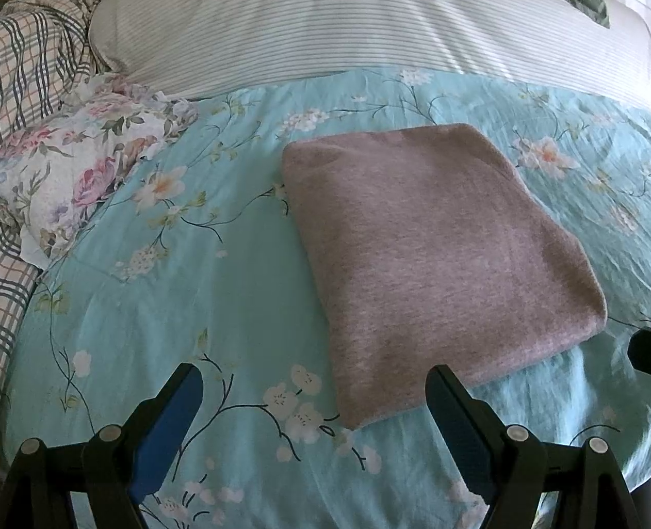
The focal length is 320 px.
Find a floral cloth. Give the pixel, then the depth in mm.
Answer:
(72, 172), 387 mm

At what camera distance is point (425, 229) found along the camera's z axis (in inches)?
9.60

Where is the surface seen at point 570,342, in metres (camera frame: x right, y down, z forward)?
(0.183, 0.055, 0.179)

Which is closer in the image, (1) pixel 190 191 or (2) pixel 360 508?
(2) pixel 360 508

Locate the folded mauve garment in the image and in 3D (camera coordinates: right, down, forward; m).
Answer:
(428, 265), at (0.075, 0.000, 0.223)

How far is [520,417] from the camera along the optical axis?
0.171 metres

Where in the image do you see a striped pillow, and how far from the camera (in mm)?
(346,12), 438 mm

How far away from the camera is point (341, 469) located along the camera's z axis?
0.170 metres

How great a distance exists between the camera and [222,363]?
0.237 meters

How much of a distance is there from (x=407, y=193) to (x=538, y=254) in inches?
5.05

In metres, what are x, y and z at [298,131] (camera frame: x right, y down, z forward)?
(-0.040, -0.204, 0.457)

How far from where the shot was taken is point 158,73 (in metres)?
0.543

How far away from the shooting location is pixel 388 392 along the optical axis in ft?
0.575

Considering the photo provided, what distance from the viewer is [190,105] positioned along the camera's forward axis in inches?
22.47

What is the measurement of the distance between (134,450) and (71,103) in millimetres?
674

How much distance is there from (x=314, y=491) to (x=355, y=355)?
9.4cm

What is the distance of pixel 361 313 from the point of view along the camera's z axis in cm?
20.8

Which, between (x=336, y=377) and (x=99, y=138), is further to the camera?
(x=99, y=138)

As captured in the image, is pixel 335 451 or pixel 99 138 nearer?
pixel 335 451

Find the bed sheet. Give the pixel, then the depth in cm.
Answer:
(217, 306), 27.8 cm

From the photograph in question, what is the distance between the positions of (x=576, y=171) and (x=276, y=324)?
0.394 m
